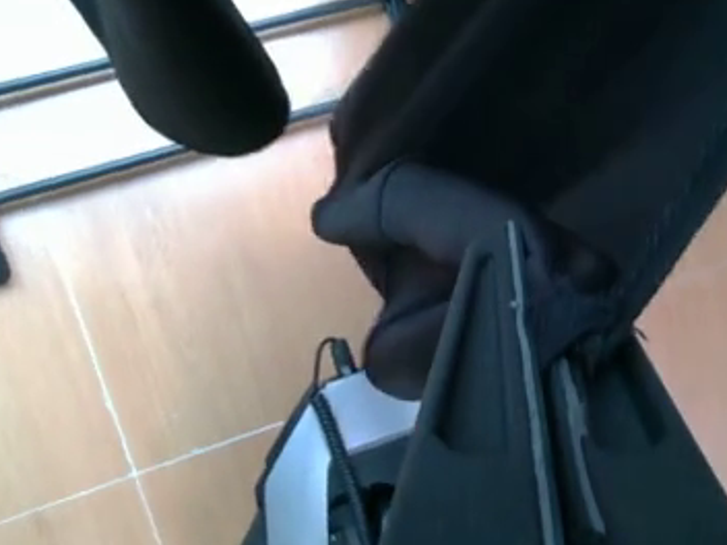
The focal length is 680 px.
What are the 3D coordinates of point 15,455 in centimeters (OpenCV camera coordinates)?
(-53.0, 28.4, 113.4)

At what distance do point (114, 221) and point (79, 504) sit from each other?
450mm

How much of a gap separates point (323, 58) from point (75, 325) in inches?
23.29

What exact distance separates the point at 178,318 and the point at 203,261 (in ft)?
0.331

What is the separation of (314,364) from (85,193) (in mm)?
451

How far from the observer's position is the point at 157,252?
3.762 feet

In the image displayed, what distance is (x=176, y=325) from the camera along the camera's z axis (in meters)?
1.145

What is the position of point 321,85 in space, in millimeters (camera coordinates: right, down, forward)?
(-68, -321, 1185)

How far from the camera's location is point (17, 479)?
1.134 m

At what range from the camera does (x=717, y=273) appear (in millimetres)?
1203

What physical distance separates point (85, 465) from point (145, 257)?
1.121ft

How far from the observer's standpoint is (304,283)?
1156 millimetres

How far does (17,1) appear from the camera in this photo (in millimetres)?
1162

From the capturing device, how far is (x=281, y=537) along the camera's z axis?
0.923 metres

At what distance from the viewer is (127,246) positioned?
114.5cm

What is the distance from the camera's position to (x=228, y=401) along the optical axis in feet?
3.765

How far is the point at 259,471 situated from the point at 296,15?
767 mm

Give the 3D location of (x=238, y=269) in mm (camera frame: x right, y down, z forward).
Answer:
(-198, -5, 1151)
